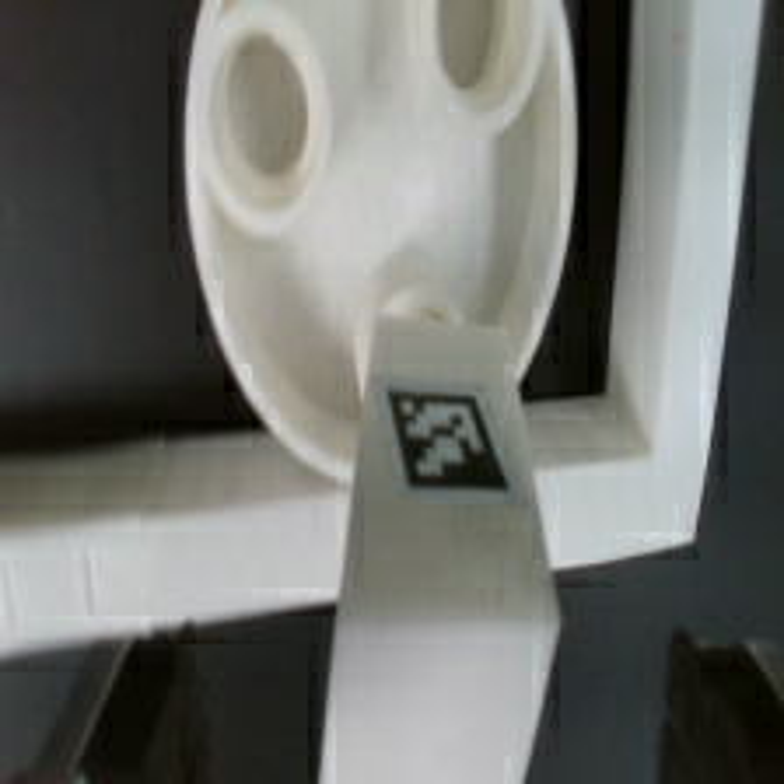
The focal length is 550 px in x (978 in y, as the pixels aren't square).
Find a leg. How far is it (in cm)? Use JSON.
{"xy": [442, 561], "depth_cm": 8.9}
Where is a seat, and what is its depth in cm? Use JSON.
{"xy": [351, 159], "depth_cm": 16.2}
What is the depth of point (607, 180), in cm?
18.5
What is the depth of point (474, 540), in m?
0.094
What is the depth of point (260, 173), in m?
0.155
